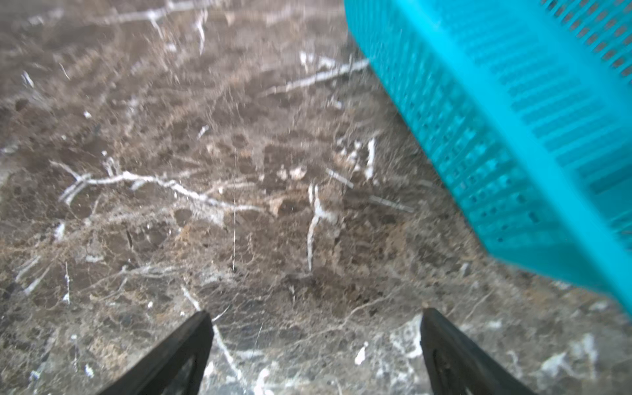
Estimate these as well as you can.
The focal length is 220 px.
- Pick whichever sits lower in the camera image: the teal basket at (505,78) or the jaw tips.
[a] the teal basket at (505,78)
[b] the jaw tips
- [b]
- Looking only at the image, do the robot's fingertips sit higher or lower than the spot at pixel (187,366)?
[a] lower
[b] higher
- [b]
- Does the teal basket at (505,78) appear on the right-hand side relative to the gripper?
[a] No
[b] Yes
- [b]
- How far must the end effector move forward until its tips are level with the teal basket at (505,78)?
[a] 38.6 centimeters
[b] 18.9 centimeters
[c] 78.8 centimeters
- [b]
